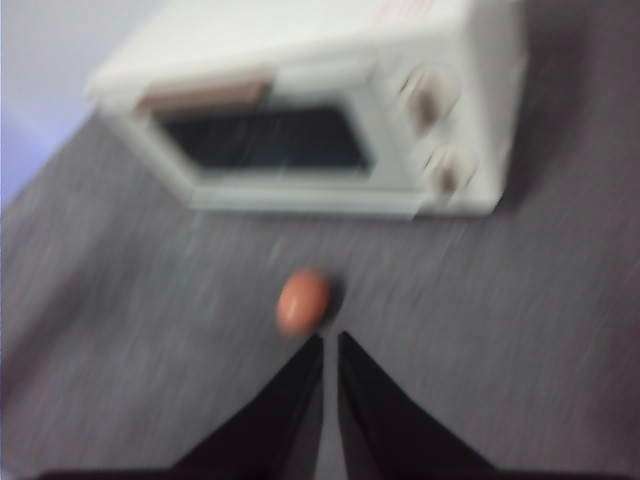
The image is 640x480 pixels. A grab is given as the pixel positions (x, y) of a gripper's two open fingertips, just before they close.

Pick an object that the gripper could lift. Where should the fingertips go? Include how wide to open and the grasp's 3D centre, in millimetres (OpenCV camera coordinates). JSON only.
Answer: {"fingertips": [[276, 341], [328, 270]], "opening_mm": 81, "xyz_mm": [-22, 61, 414]}

